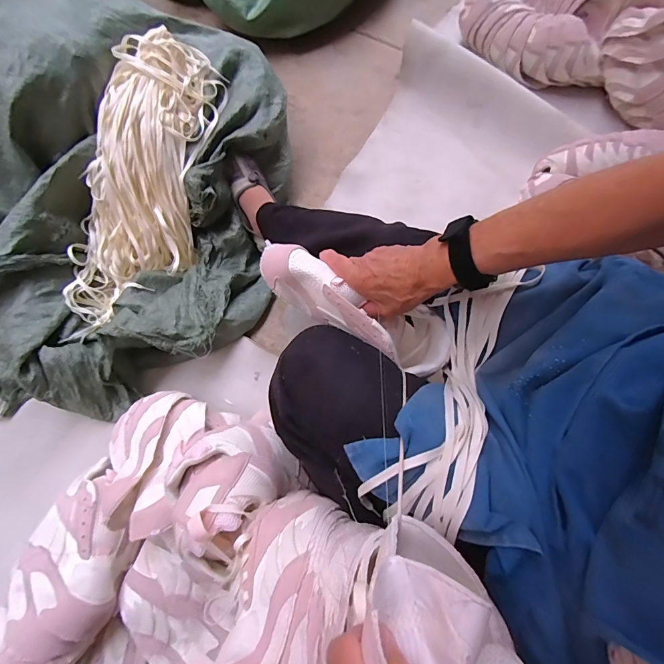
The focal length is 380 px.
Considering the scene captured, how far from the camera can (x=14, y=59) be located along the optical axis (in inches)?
23.52

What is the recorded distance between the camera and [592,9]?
1.067m

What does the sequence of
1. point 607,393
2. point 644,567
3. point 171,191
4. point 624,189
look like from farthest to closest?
point 171,191
point 607,393
point 624,189
point 644,567

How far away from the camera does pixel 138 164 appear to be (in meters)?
0.666

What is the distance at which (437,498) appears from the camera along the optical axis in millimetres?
335

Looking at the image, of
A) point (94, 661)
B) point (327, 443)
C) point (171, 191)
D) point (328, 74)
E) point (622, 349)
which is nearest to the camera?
point (622, 349)

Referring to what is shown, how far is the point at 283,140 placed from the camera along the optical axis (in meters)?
0.841

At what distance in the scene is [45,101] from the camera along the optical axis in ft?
2.042

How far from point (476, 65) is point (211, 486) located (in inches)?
43.67

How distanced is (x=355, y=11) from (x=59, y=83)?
2.897 feet

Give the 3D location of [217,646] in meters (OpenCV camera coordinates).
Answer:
(-0.153, 0.420, 0.510)

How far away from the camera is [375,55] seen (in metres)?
1.115

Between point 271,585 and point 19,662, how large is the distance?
13.04 inches

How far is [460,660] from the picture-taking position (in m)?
0.200

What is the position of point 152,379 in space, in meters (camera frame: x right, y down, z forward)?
(-0.354, 0.093, 0.753)

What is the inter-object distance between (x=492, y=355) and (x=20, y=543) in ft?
2.593

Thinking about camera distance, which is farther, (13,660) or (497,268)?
(13,660)

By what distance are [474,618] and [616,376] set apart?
221 millimetres

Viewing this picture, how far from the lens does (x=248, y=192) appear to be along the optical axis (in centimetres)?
75.9

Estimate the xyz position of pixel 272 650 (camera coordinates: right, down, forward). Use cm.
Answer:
(-5.1, 27.3, 32.7)

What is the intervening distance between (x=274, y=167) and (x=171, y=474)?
0.647m

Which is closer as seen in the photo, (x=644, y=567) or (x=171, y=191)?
(x=644, y=567)
